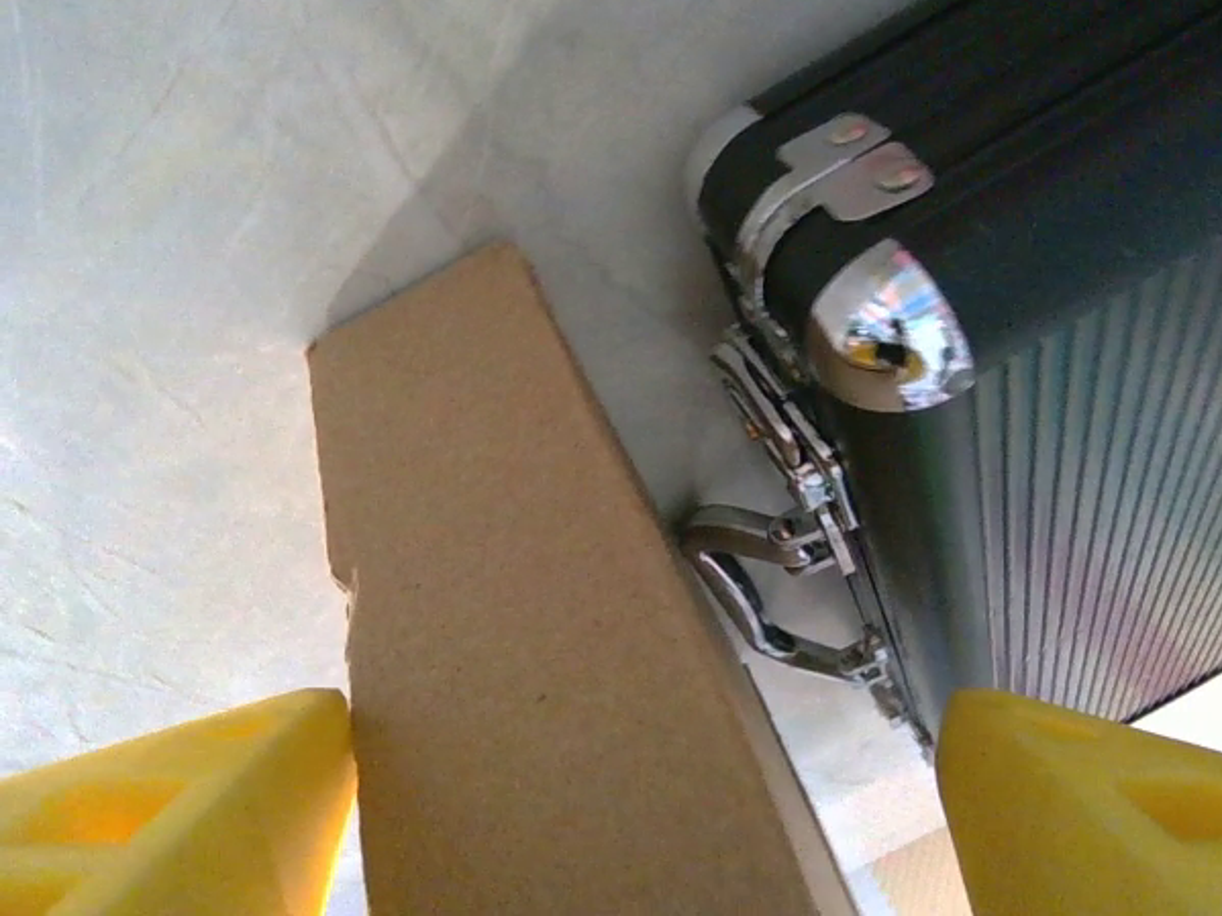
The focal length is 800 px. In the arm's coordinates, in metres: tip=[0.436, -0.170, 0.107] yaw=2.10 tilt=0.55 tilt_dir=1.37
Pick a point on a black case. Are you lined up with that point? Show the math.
Black case: pixel (1084, 325)
Spot straight below the gripper: (450, 318)
Offset right in the picture ≈ 0.068 m
Offset up in the picture ≈ 0.026 m
Picture right, in the arm's axes = (cos(yaw), sin(yaw)) = (cos(2.10), sin(2.10)) = (-0.505, 0.863)
Picture up, in the arm's axes = (-sin(yaw), cos(yaw)) = (-0.863, -0.505)
Move = offset right × picture right + offset up × picture up = 0.068 × (-0.505, 0.863) + 0.026 × (-0.863, -0.505) = (-0.057, 0.046) m
New position = tip + move = (0.436, -0.170) + (-0.057, 0.046) = (0.379, -0.124) m
Length of the move = √((-0.057)² + 0.046²) = 0.073 m
Lined up (within 0.02 m)? 0.073 ≥ 0.02, so no
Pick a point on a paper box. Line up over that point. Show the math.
Paper box: pixel (535, 641)
Spot straight below the gripper: (450, 318)
Offset right in the picture ≈ -0.009 m, after correcting for the viewing angle (in raw pixels, the point is right of the landing spot)
Offset up in the picture ≈ 0.009 m, after correcting for the viewing angle (in raw pixels, the point is below the landing spot)
Picture right, in the arm's axes = (cos(yaw), sin(yaw)) = (cos(2.10), sin(2.10)) = (-0.505, 0.863)
Picture up, in the arm's axes = (-sin(yaw), cos(yaw)) = (-0.863, -0.505)
Move = offset right × picture right + offset up × picture up = -0.009 × (-0.505, 0.863) + 0.009 × (-0.863, -0.505) = (-0.003, -0.012) m
New position = tip + move = (0.436, -0.170) + (-0.003, -0.012) = (0.433, -0.182) m
Length of the move = √((-0.003)² + (-0.012)²) = 0.012 m
Already lined up (within 0.02 m)? 0.012 < 0.02, so yes
